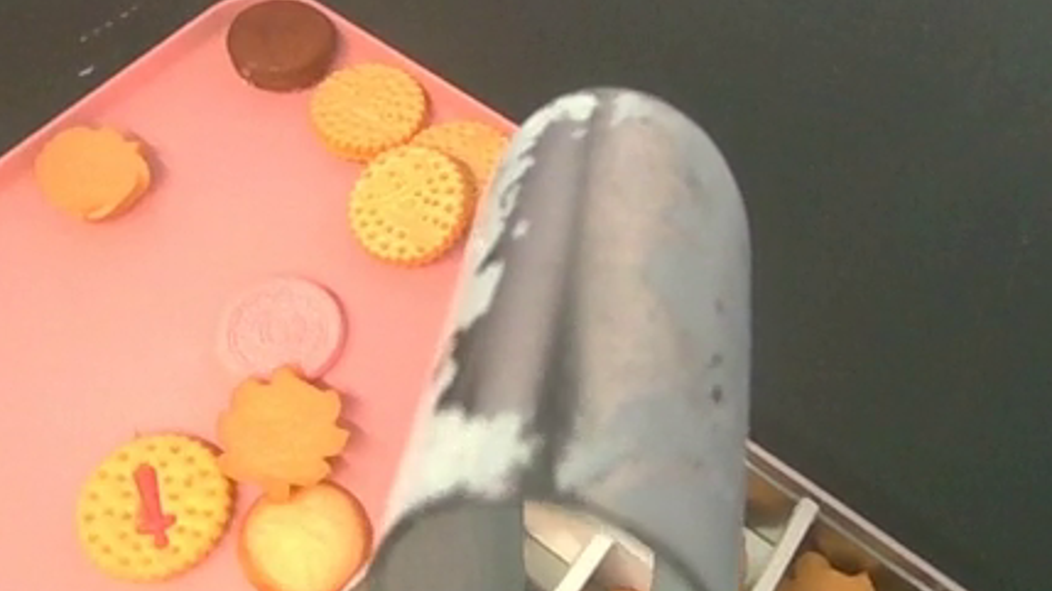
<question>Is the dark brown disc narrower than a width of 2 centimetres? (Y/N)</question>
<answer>N</answer>
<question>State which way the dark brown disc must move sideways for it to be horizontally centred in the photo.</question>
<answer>right</answer>
